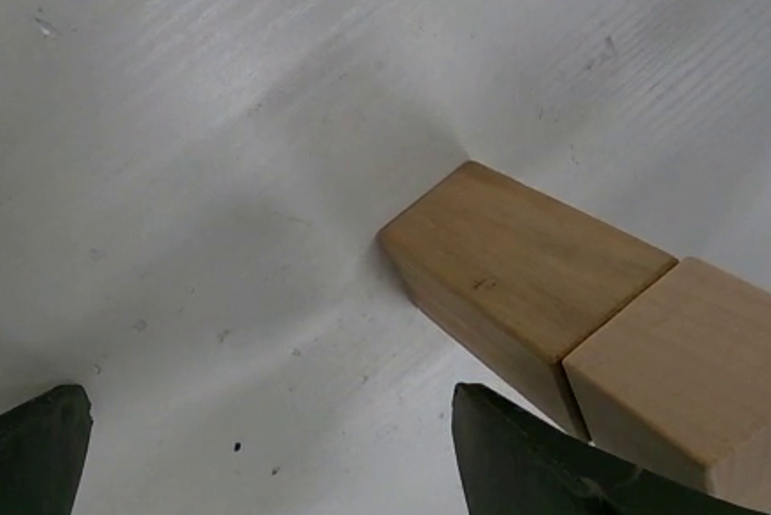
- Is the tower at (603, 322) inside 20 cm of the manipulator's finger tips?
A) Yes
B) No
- A) Yes
